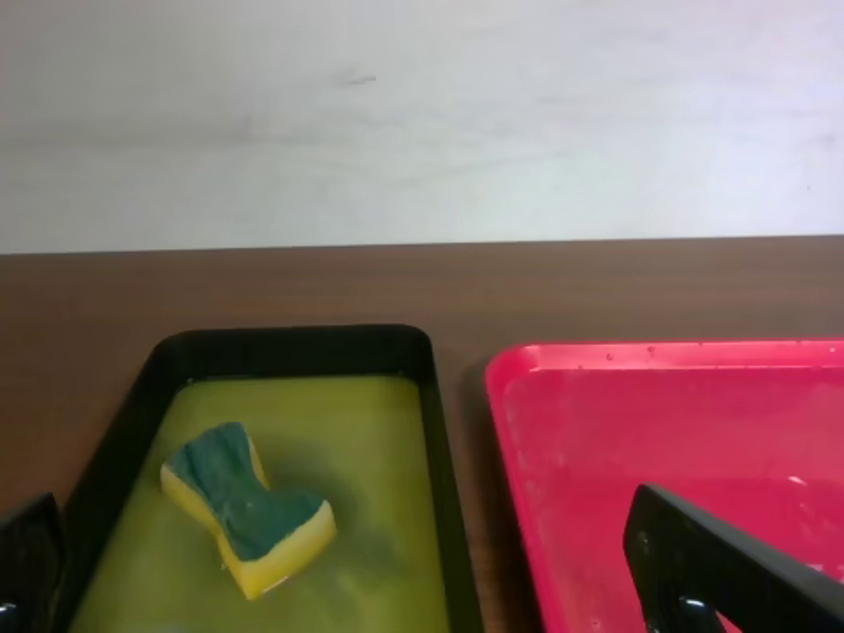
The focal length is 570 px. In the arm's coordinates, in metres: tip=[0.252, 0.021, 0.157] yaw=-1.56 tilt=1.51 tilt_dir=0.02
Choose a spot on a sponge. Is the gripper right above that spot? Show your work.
Sponge: pixel (271, 526)
Spot straight below the gripper: below the image
Error right in the image: about -0.042 m
Error up in the image: about 0.114 m
Image right, in the arm's axes = (cos(yaw), sin(yaw)) = (cos(-1.56), sin(-1.56)) = (0.011, -1.000)
Image up, in the arm's axes = (-sin(yaw), cos(yaw)) = (1.000, 0.011)
Move = error right * image right + error up * image up = -0.042 * (0.011, -1.000) + 0.114 * (1.000, 0.011) = (0.114, 0.043) m
Goal = tip + move = (0.252, 0.021) + (0.114, 0.043) = (0.366, 0.064) m
Length of the move = sqrt(0.114^2 + 0.043^2) = 0.122 m
Lined up (within 0.02 m)? 0.122 >= 0.02, so no
